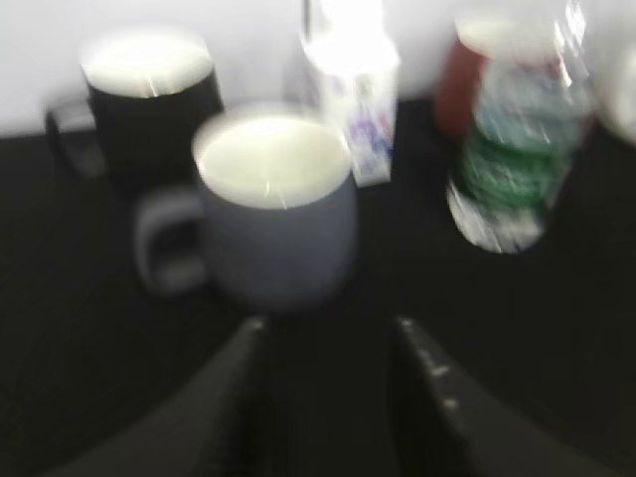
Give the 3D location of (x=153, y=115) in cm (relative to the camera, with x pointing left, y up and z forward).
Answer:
(10.0, 6.4, 29.7)

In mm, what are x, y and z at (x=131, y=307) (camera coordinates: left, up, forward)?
(101, -46, 266)

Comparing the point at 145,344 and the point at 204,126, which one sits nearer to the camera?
the point at 145,344

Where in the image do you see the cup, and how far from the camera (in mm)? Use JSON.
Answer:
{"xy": [279, 220], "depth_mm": 225}

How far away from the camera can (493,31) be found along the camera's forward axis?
15.04 inches

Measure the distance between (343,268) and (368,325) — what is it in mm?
34

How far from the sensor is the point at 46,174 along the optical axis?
35.4 centimetres

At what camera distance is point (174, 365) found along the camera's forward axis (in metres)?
0.240

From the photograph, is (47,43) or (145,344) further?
(47,43)

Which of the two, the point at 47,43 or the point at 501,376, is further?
the point at 47,43

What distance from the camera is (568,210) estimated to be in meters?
0.331

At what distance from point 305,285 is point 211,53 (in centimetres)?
23.6

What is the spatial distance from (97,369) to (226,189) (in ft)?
0.356

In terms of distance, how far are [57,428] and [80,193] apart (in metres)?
0.171

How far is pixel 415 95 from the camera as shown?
1.472 ft

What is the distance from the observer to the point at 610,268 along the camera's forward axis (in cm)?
29.1

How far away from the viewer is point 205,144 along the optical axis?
24.8 cm

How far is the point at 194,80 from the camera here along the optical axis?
0.304 meters
